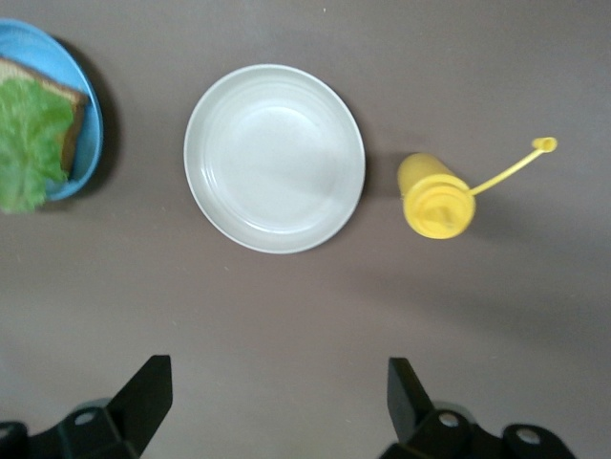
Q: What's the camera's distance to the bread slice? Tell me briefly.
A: Depth: 42.5 centimeters.
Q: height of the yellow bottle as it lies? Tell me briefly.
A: Its top is 15.1 centimeters up.
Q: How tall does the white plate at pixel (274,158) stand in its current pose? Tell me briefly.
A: I'd say 2.0 centimeters.
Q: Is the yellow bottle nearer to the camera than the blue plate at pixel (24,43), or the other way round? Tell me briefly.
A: The closer one is the yellow bottle.
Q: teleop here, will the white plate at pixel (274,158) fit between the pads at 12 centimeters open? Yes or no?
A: No.
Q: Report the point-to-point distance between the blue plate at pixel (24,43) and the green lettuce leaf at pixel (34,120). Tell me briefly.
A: Just about 8.9 centimeters.
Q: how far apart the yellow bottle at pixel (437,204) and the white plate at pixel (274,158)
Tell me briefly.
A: I get 21.3 centimeters.
